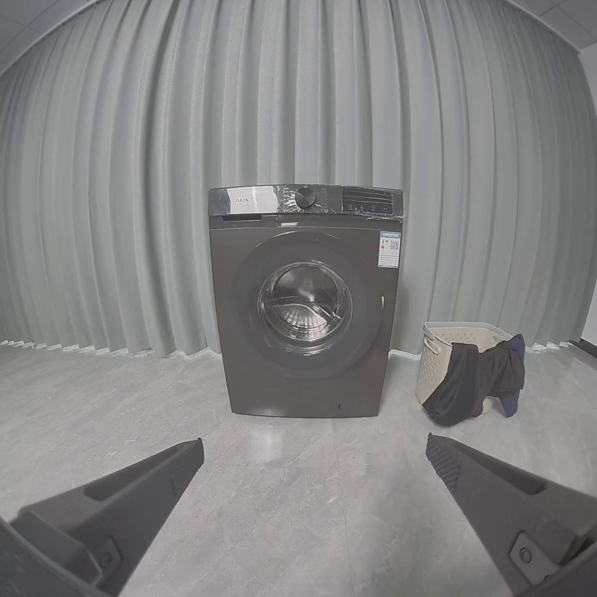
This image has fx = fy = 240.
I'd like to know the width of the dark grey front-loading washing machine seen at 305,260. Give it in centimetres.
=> 58.1 cm.
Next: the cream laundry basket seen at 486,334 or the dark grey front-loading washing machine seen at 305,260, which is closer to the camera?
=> The dark grey front-loading washing machine.
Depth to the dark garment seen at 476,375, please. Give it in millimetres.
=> 741 mm.
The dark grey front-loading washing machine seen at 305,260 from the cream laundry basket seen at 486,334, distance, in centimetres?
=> 91.7 cm.
